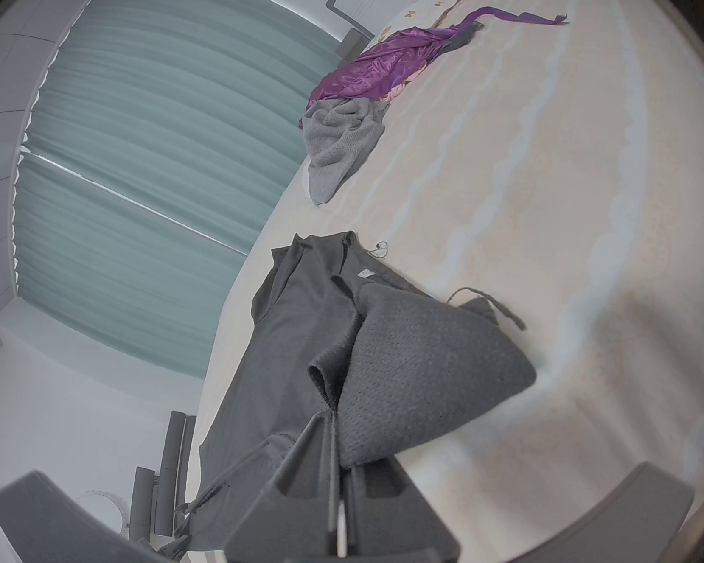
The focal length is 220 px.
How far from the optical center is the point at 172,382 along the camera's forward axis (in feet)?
5.963

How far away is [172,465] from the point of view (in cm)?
114.3

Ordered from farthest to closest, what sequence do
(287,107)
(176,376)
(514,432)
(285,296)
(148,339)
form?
(176,376)
(148,339)
(287,107)
(285,296)
(514,432)

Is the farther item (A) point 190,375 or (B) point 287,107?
(A) point 190,375

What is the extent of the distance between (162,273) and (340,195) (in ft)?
6.276

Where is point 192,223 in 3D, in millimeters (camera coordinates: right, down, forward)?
(-1171, -449, 1369)

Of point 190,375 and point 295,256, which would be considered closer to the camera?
point 295,256

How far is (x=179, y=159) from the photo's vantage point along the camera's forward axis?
1131 mm

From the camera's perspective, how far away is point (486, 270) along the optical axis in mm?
110

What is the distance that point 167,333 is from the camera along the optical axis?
1711mm

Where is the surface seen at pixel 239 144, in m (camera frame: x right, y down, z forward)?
(-0.740, -0.944, 1.247)

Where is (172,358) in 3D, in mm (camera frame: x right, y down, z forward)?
(-1940, 808, 1850)

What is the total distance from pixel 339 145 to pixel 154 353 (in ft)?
8.828

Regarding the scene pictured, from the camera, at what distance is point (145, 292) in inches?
57.74

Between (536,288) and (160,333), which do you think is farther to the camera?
(160,333)

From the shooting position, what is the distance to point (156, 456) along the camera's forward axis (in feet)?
3.798

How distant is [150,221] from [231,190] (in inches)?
27.32

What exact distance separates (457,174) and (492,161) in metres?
0.029

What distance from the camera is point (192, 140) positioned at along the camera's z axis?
1.110 meters

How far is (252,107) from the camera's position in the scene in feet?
3.810

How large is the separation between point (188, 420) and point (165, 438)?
0.297m

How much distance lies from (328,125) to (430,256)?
327mm

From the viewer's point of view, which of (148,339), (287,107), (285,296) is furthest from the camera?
(148,339)
